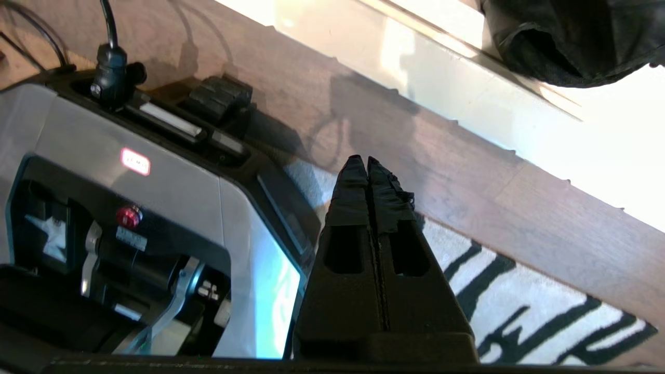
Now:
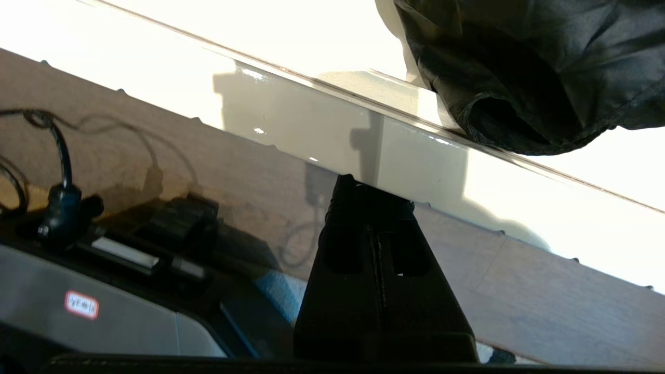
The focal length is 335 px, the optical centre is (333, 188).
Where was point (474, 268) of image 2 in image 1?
[495, 179]
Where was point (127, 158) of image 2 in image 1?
[162, 30]
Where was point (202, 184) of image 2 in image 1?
[237, 66]
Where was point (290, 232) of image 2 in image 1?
[321, 124]
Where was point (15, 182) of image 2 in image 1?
[55, 45]
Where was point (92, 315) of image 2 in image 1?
[145, 171]
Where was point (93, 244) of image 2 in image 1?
[141, 108]
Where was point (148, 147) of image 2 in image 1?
[183, 20]
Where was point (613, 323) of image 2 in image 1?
[618, 245]
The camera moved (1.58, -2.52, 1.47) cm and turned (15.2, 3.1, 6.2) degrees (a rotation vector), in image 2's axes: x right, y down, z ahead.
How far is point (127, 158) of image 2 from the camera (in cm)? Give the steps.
In image 1: (162, 30)
Lens distortion: small
With the camera's turn undone = (162, 30) rotated by (-15.2, -3.1, -6.2) degrees = (142, 144)
Parallax in x = 142 - 127 = 15 px
Pixels from centre = 142 - 333 = -191 px
Depth = (focal length × move right - pixels from centre × move ahead) / parallax = (335 × 1.58 - (-191) × 1.47) / 15 = (529.3 - (-280.77)) / 15 = 810.07 / 15 = 54.0 cm
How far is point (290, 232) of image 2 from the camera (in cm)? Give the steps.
In image 1: (321, 124)
Lens distortion: small
With the camera's turn undone = (321, 124) rotated by (-15.2, -3.1, -6.2) degrees = (301, 216)
Parallax in y = 216 - 232 = -16 px
Pixels from centre = 216 - 188 = 28 px
Depth = (focal length × move down - pixels from centre × move ahead) / parallax = (335 × (-2.52) - 28 × 1.47) / (-16) = (-844.2 - 41.16) / (-16) = -885.36 / (-16) = 55.3 cm
